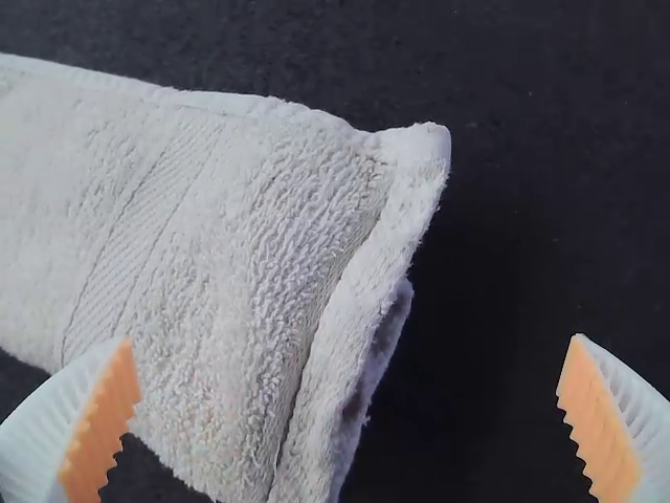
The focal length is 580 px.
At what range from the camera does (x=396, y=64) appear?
170 millimetres

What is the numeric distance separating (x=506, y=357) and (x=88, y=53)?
196mm

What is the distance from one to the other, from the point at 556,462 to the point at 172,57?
0.19 meters

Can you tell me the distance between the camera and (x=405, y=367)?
156 mm

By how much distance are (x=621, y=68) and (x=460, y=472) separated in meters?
0.13

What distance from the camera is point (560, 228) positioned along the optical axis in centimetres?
15.1

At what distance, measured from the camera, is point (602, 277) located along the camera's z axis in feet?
0.48

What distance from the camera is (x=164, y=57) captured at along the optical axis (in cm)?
19.3

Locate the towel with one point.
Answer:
[229, 250]

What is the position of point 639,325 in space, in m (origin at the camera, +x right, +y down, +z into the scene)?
(0.083, 0.017, 0.141)

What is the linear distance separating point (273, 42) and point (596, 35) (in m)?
0.11

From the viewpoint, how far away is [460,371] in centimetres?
15.2

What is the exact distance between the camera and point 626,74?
0.495 ft

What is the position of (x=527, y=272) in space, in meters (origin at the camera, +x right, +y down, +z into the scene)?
(0.050, 0.002, 0.151)

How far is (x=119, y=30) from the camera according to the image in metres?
0.20
